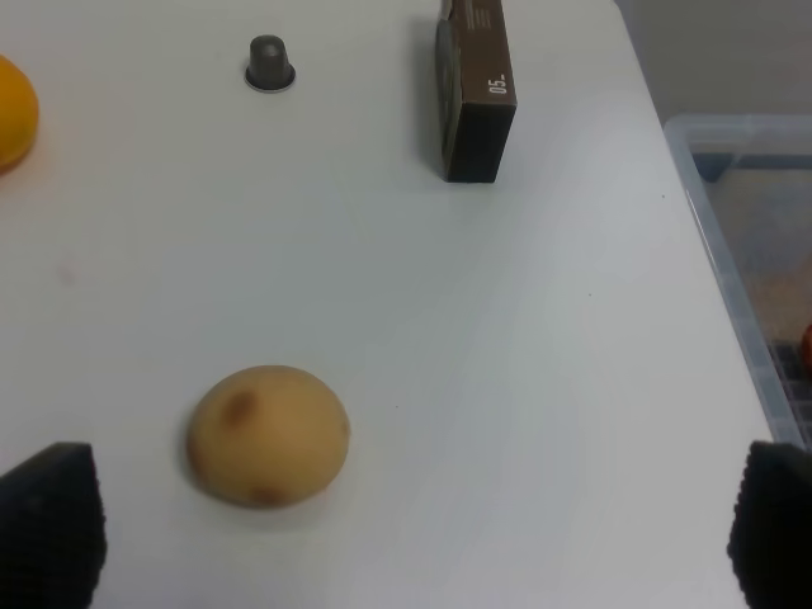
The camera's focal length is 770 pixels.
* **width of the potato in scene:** 76 mm.
